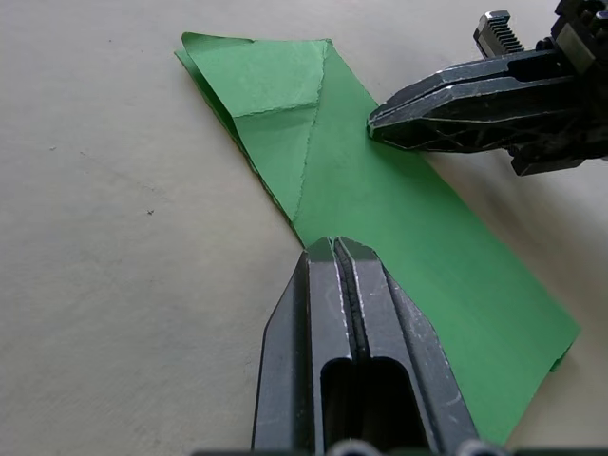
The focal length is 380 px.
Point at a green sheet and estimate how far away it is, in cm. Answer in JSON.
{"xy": [288, 99], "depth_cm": 12.2}
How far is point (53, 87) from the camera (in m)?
0.105
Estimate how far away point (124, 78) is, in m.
0.115
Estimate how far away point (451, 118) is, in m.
0.126
